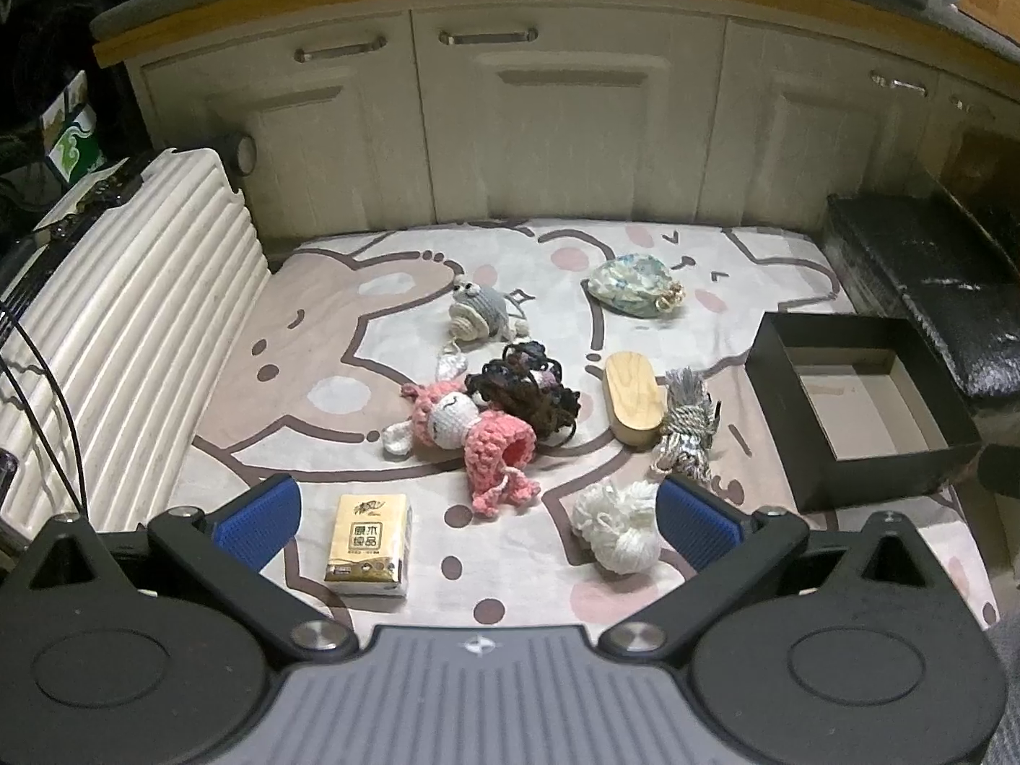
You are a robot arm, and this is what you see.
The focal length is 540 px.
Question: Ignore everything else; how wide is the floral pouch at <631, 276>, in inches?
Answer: Looks like 4.0 in.

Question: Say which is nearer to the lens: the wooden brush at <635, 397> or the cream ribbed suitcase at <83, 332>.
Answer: The cream ribbed suitcase is nearer.

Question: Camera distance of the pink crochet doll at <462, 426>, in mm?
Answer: Maybe 421 mm.

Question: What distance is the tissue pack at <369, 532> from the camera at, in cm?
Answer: 37.0 cm from the camera.

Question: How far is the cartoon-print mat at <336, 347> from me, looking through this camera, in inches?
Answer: 21.8 in.

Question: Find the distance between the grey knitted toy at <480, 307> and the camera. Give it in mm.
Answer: It's about 517 mm away.

